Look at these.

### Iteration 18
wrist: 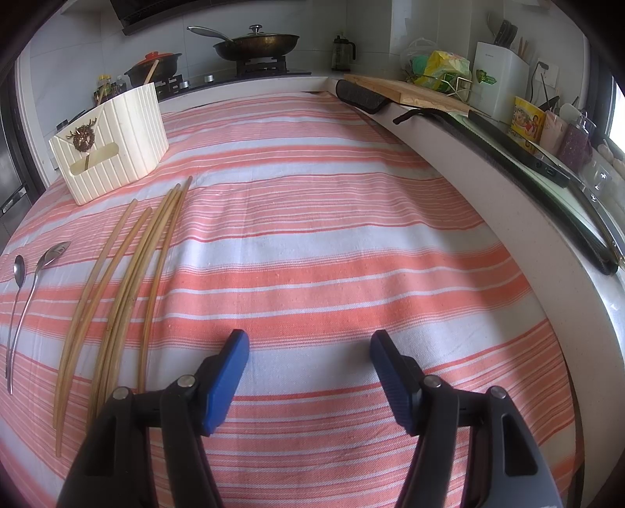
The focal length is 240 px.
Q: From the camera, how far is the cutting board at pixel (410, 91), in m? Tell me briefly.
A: Roughly 0.271 m from the viewpoint.

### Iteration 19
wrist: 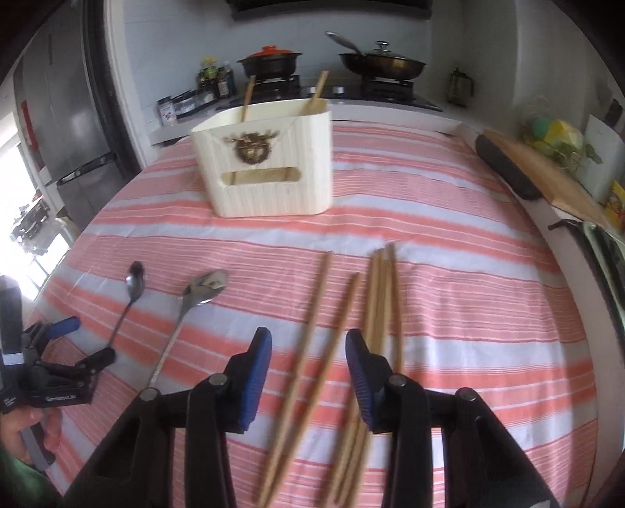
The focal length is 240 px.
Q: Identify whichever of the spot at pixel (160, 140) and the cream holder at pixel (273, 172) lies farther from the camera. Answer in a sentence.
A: The spot at pixel (160, 140) is farther.
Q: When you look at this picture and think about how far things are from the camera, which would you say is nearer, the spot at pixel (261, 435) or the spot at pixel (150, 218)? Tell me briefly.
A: Going with the spot at pixel (261, 435).
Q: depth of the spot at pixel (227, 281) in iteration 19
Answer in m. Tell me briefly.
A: Roughly 0.234 m from the viewpoint.
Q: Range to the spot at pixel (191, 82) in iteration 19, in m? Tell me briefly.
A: About 0.753 m.

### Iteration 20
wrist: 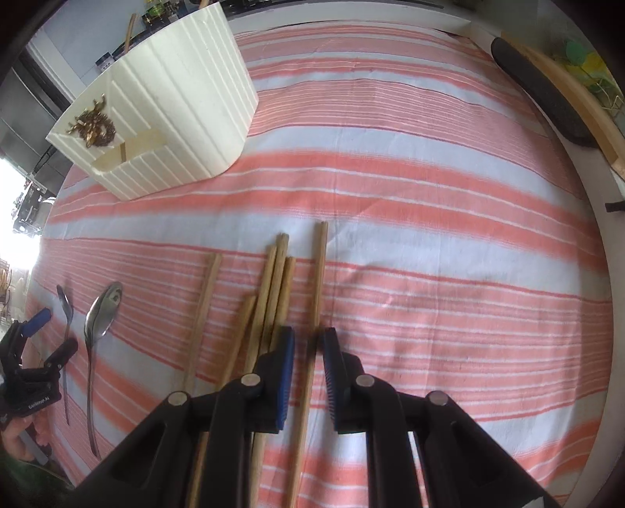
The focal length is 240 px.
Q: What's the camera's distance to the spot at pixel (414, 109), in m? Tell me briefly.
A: Roughly 0.158 m from the viewpoint.
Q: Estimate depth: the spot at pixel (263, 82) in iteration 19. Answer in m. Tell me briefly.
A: Depth: 0.707 m.
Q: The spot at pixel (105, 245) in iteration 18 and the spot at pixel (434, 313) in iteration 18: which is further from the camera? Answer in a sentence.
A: The more distant is the spot at pixel (105, 245) in iteration 18.
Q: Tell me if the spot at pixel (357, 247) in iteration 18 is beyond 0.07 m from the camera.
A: Yes
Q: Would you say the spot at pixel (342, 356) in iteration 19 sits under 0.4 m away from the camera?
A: Yes
